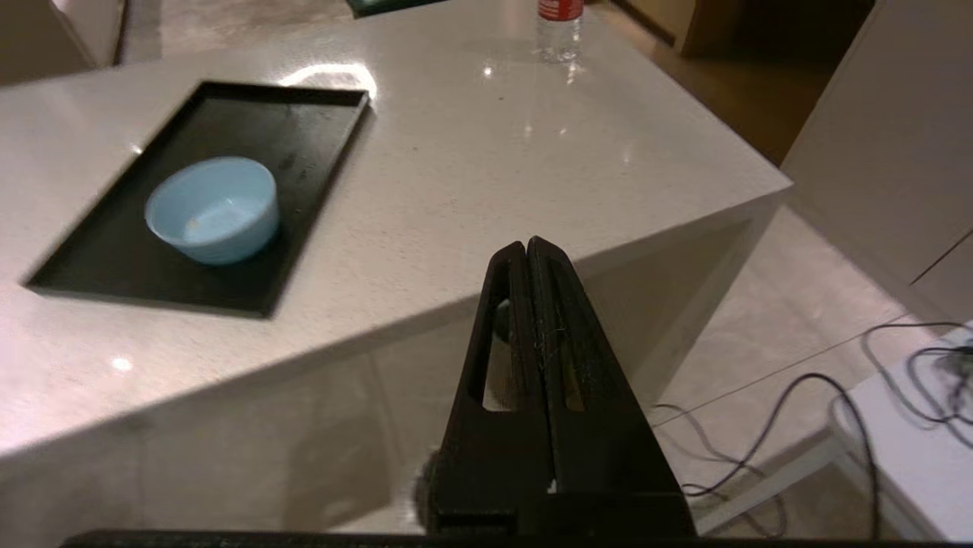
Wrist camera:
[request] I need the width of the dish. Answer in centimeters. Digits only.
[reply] 12.5
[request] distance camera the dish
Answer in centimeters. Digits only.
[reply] 53.1
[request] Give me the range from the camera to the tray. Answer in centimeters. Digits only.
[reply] 60.3
